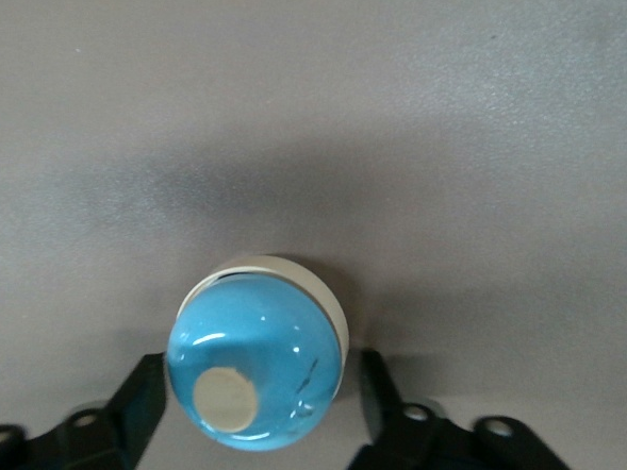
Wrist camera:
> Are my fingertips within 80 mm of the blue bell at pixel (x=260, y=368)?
Yep.
